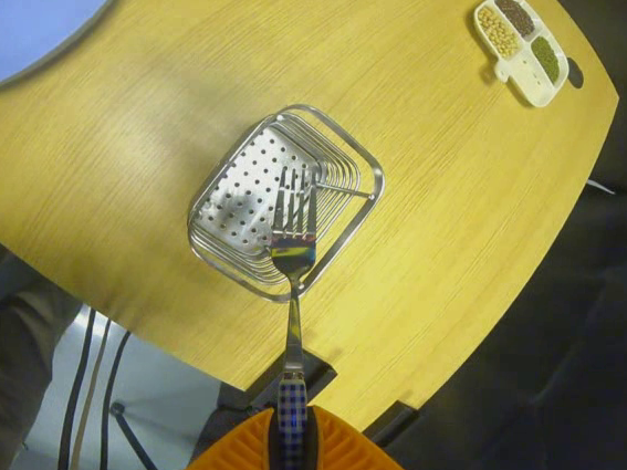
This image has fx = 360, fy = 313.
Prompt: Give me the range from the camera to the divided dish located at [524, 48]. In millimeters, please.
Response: Roughly 322 millimeters.

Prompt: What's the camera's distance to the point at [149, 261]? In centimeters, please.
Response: The camera is 25.5 centimeters from the point at [149, 261].

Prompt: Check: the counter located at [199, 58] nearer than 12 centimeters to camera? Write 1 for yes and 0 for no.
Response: 0

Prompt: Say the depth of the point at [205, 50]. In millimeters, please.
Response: About 243 millimeters.

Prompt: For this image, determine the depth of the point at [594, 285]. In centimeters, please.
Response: The depth is 42.8 centimeters.

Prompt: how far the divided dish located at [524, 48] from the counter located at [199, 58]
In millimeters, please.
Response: It's about 362 millimeters.

